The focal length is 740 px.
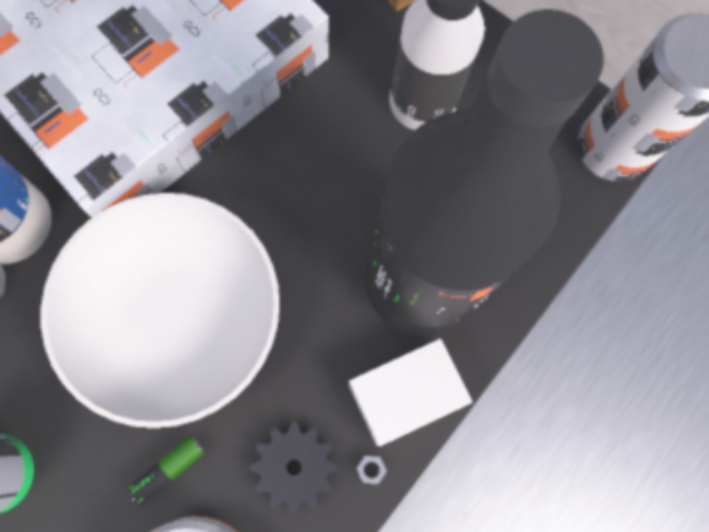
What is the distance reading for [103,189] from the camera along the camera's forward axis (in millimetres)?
454

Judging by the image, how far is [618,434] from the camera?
1.298 metres

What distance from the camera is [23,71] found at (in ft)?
1.545

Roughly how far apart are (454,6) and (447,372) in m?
0.218

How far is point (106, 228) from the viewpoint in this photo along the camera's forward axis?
0.474m

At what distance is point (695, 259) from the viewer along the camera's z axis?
4.521 feet

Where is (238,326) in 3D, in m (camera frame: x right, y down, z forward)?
(-0.076, 0.040, 0.485)

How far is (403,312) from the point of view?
43.9 cm

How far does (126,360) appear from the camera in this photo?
0.480 m

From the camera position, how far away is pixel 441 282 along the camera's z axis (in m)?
0.343

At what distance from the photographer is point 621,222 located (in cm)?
139.0

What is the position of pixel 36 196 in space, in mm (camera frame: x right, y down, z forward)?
(-212, -46, 483)

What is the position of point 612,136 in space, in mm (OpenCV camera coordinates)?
(165, -83, 476)
